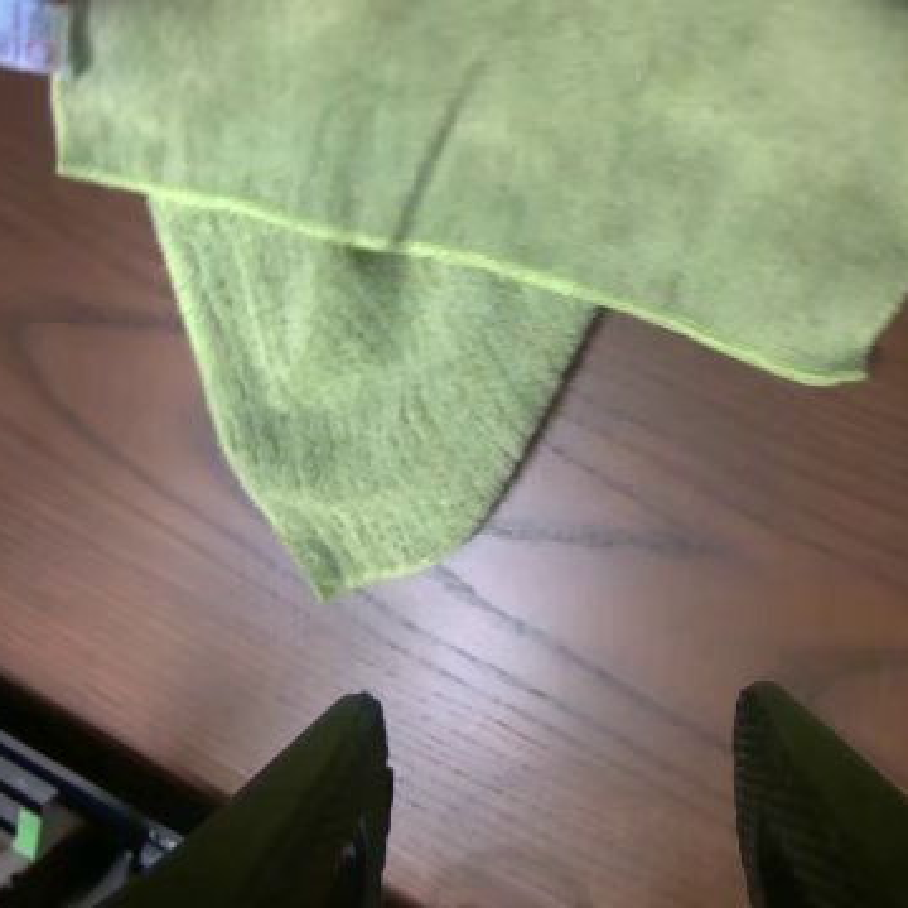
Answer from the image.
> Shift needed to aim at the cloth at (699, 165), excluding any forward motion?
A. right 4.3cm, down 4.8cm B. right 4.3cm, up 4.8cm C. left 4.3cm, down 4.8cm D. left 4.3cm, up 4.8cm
B
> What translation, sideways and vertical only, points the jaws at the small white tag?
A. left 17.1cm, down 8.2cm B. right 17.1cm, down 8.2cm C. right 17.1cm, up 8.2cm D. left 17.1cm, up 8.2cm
D
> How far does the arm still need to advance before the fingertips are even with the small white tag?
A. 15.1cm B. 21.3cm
B
